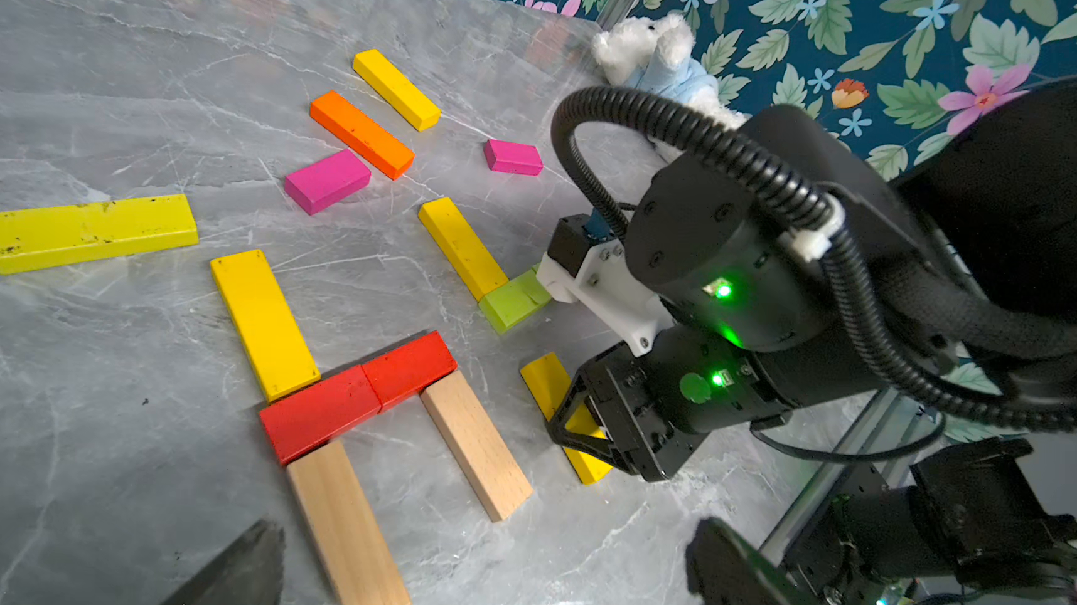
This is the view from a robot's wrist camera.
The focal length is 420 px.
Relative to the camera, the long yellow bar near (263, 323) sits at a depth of 25.1 centimetres.
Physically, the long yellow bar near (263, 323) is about 9.1 centimetres in length.
